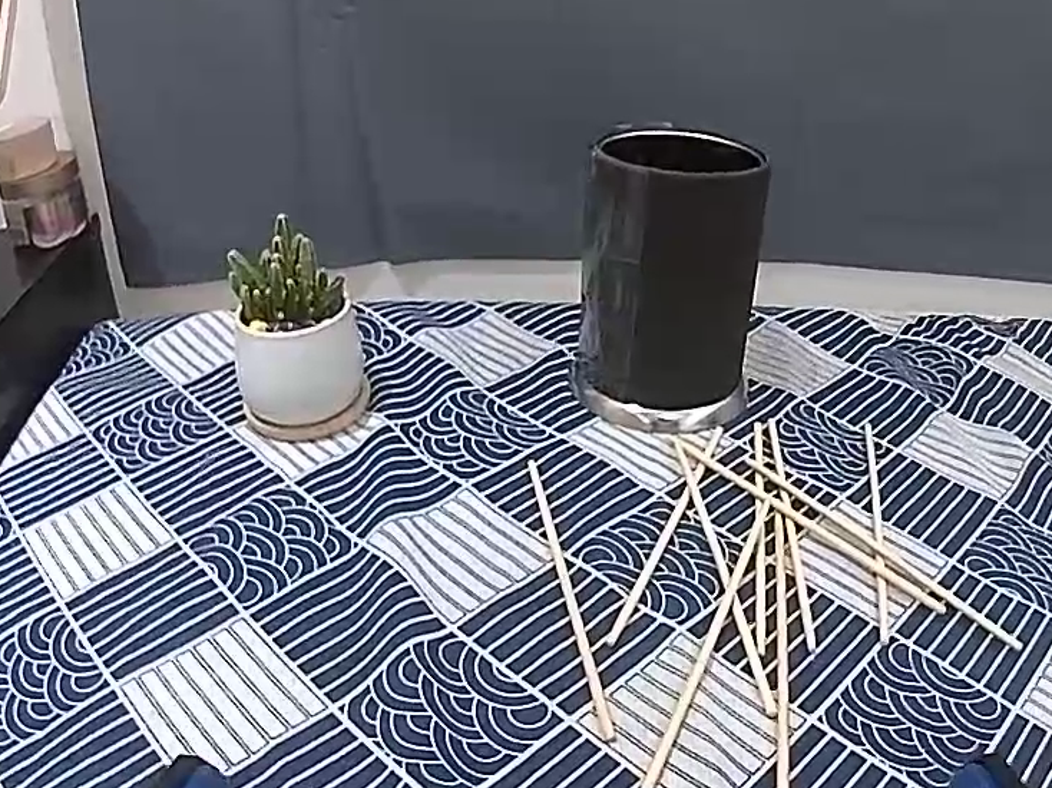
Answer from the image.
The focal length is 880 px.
Suppose a half-photo thumbnail must exclude the white pot at pixel (303, 374). Which half, left or right, should it show?
[A] left
[B] right
Answer: [B] right
Would the white pot at pixel (303, 374) mostly fit inside a crop of the image's left half?
[A] no
[B] yes
Answer: [B] yes
